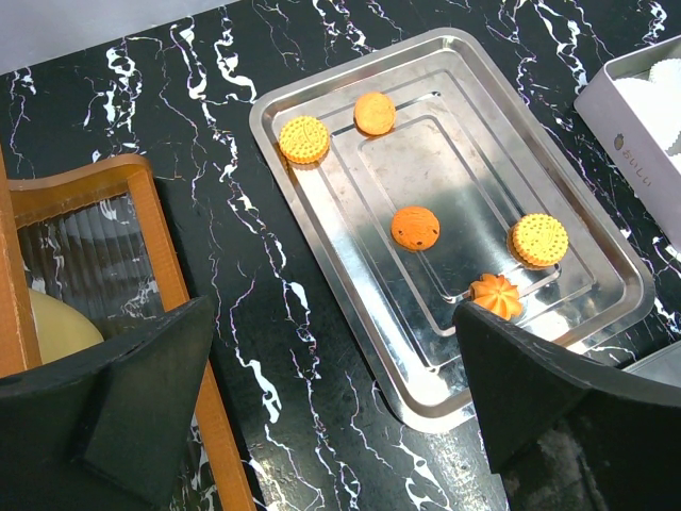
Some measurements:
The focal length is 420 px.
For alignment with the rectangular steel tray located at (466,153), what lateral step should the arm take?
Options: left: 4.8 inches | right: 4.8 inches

right: 4.8 inches

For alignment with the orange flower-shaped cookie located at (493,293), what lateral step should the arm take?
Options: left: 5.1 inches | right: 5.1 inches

right: 5.1 inches

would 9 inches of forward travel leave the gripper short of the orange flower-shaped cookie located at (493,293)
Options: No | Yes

No

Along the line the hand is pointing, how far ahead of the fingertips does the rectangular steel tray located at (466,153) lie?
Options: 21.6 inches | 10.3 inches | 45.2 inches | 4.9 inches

10.3 inches

